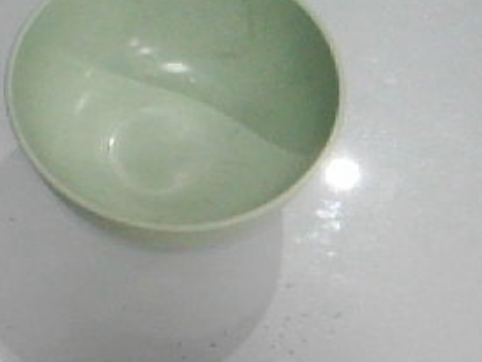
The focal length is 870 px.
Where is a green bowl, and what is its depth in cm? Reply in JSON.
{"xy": [175, 90], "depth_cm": 38.9}
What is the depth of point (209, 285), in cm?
36.8
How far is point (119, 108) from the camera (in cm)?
38.2
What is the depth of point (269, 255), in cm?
37.5
